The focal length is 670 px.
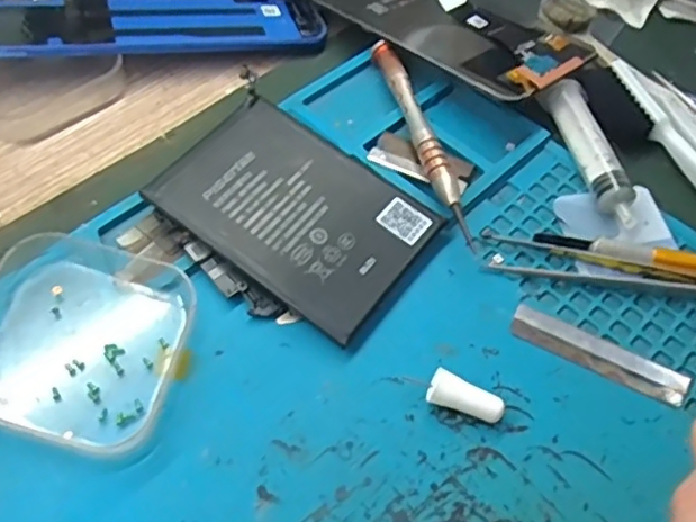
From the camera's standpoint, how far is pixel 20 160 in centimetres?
26.2

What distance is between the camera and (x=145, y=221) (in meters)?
0.24

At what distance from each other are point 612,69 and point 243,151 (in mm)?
167

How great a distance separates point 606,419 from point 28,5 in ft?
0.94

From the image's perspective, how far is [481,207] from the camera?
0.26 m

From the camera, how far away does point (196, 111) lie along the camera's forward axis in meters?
0.28

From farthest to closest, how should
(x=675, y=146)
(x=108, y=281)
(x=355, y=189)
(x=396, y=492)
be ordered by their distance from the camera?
(x=675, y=146), (x=355, y=189), (x=108, y=281), (x=396, y=492)

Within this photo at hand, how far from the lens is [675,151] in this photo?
282mm

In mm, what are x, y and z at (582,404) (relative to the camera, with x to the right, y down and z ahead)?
(75, 46, 218)

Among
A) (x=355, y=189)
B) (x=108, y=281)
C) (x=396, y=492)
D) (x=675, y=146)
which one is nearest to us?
(x=396, y=492)

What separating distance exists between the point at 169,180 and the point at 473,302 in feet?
0.38

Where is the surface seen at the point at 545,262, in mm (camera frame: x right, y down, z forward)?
(72, 1, 250)

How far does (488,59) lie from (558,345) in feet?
0.41

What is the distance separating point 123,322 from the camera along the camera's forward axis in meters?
0.22

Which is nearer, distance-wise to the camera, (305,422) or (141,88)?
(305,422)

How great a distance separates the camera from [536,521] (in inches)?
7.71

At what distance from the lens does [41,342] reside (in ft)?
0.68

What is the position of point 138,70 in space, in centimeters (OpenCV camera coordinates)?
(-9.4, -8.6, 29.7)

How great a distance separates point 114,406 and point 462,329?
116mm

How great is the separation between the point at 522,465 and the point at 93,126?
0.690 feet

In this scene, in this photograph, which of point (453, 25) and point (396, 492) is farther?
point (453, 25)

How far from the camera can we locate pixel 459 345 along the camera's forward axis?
8.91 inches

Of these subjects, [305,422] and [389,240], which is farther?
[389,240]
